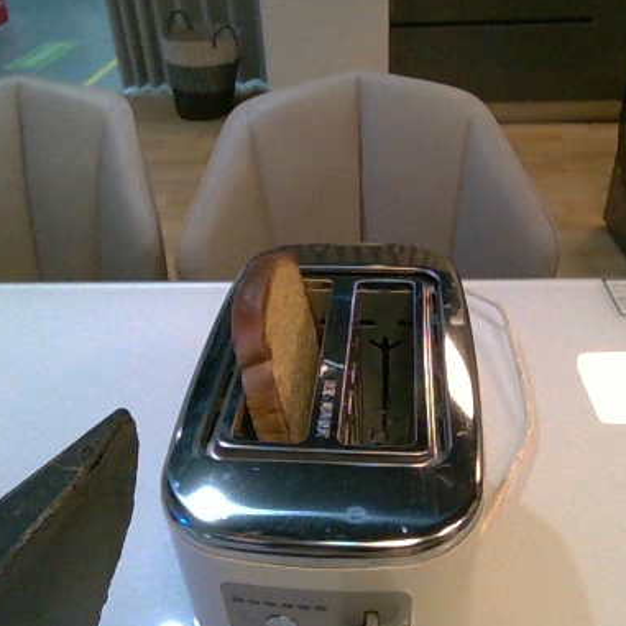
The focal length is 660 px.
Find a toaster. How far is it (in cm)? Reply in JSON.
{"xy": [327, 546], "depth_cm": 26.9}
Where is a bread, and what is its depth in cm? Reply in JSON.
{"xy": [273, 324], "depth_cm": 35.2}
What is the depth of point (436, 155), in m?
0.908
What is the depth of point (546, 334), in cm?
69.1
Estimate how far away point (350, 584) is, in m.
0.274
